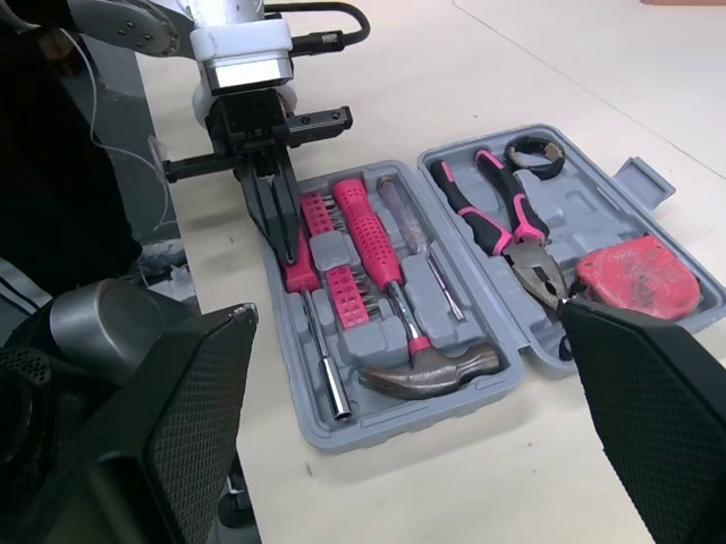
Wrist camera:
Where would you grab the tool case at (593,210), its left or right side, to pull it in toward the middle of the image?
left
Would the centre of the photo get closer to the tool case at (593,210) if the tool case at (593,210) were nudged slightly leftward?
yes
